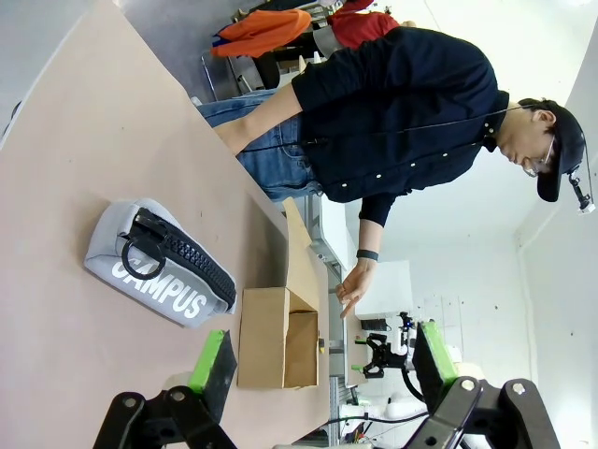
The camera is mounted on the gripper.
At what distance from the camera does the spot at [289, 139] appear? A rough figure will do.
approx. 0.8 meters
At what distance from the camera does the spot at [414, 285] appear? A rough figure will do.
approx. 3.4 meters
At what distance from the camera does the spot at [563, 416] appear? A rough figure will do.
approx. 1.9 meters
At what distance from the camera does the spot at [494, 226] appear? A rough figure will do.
approx. 3.1 meters
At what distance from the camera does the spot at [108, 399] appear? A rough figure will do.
approx. 0.3 meters
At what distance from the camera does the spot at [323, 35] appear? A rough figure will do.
approx. 1.8 meters
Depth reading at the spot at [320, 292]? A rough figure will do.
approx. 1.2 meters
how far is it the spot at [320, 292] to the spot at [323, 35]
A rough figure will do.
approx. 1.6 meters
